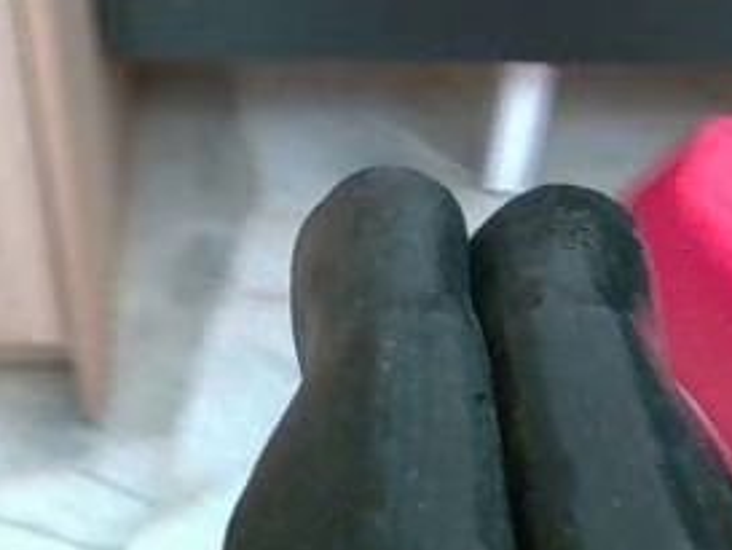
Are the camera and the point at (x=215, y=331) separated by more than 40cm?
Yes.
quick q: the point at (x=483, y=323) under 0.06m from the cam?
No.
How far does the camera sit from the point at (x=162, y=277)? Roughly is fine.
96cm.
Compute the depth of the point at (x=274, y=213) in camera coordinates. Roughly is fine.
103cm.
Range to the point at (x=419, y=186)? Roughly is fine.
10cm.
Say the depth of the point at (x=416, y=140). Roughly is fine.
113cm.
